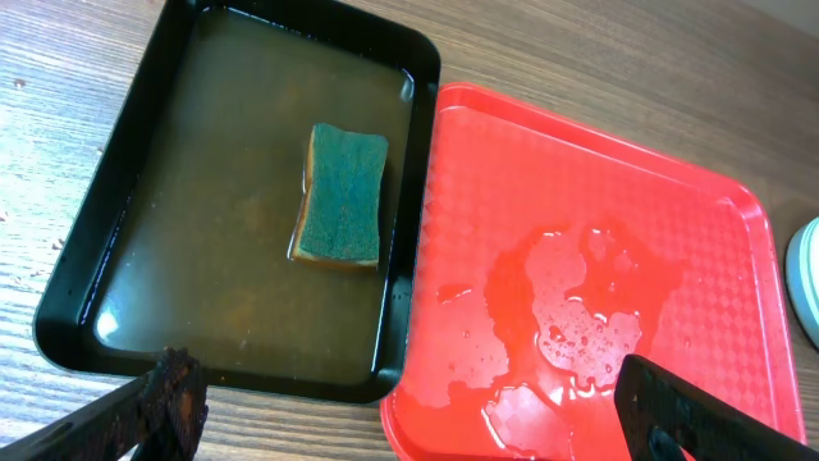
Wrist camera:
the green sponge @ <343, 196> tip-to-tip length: 9.1 centimeters
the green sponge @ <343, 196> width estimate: 5.2 centimeters
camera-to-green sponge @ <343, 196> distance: 27.4 centimeters
